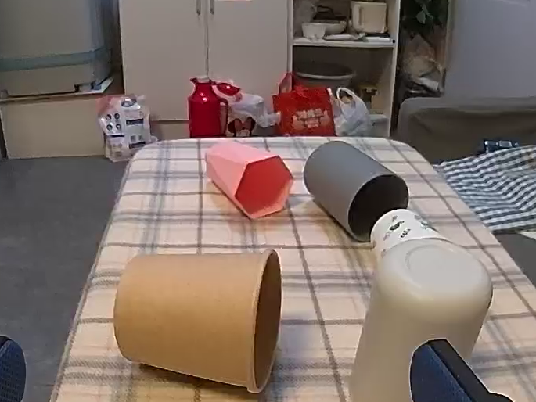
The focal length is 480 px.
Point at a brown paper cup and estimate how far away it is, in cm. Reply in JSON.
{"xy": [196, 314], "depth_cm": 26.6}
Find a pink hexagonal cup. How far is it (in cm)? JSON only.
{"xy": [253, 177], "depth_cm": 47.6}
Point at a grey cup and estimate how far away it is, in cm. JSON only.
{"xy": [344, 181], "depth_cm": 44.0}
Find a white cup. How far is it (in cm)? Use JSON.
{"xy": [397, 226], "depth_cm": 36.5}
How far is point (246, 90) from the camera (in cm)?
201.6
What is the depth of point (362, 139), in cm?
68.8
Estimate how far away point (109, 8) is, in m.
1.988
